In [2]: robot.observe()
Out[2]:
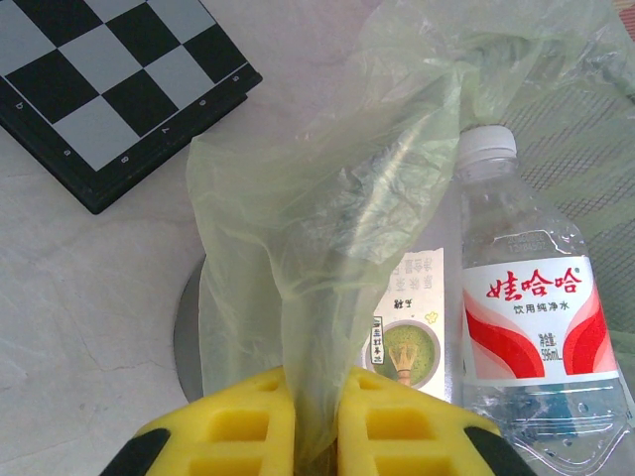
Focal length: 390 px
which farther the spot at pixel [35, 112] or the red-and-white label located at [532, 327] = The spot at pixel [35, 112].
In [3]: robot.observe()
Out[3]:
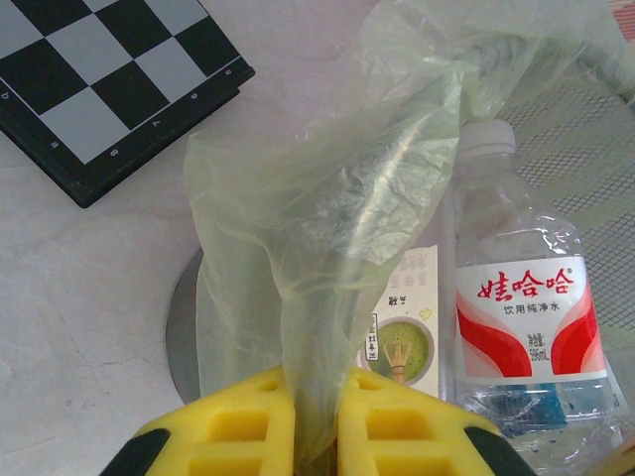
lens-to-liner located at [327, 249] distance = 8 cm.
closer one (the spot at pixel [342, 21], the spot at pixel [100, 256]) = The spot at pixel [100, 256].
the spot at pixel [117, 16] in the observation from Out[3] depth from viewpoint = 29 cm.
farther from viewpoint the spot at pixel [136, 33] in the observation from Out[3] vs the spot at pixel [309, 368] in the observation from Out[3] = The spot at pixel [136, 33] in the observation from Out[3].
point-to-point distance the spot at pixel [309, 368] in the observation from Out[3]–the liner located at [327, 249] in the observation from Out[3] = 2 cm.
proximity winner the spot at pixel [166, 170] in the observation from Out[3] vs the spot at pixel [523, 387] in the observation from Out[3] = The spot at pixel [523, 387] in the observation from Out[3].
